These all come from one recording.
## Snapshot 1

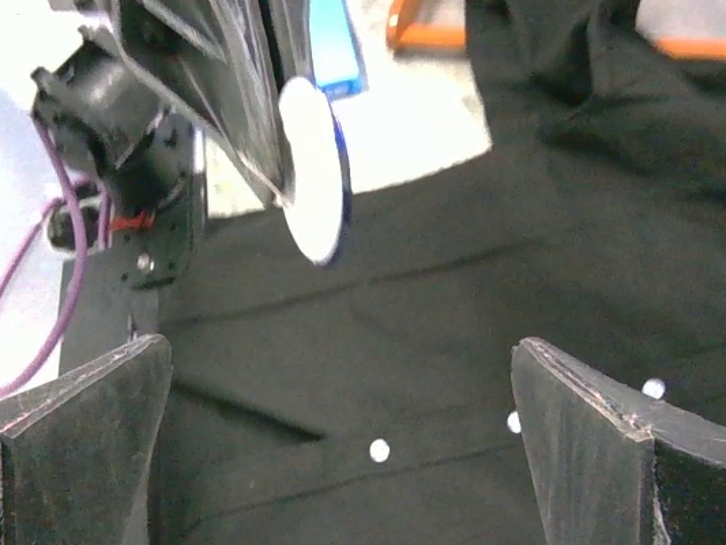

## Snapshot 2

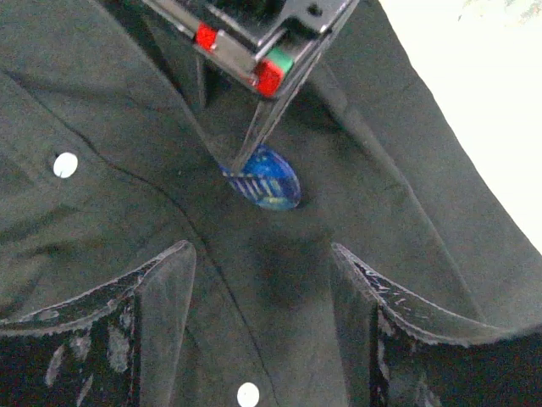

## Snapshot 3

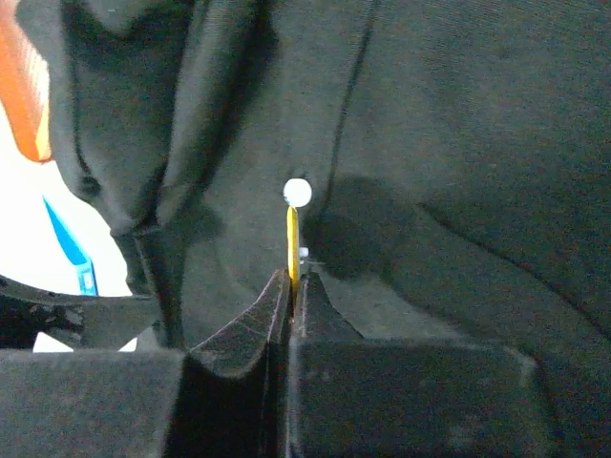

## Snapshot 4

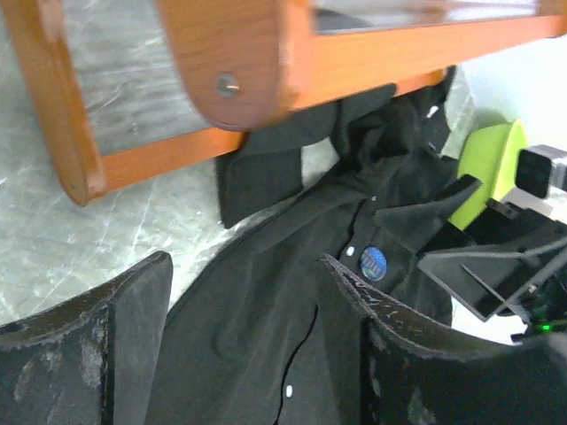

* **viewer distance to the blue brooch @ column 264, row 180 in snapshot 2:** 175 mm
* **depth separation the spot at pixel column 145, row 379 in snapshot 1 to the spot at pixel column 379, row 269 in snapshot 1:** 314 mm
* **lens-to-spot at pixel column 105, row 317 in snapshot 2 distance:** 74 mm
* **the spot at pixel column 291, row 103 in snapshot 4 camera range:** 91 mm
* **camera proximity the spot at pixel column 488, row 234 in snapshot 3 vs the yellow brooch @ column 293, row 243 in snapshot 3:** the spot at pixel column 488, row 234 in snapshot 3
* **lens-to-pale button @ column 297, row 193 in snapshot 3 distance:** 171 mm
